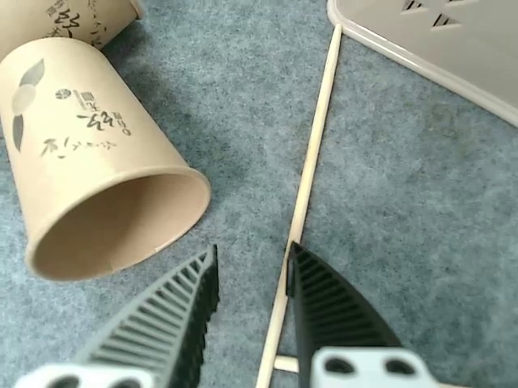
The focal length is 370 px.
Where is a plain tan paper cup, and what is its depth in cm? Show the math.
Location: (105, 228)
Edge pixels: (86, 44), (125, 266)
Apparent span = √((125 − 86)² + (266 − 44)²) = 225 px
Real span ≈ 9.1 cm
Depth = focal length × real span / apparent span = 370 × 9.1 / 225 = 15.0 cm
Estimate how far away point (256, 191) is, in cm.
15.8
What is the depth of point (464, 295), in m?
0.15
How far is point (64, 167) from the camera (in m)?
0.11
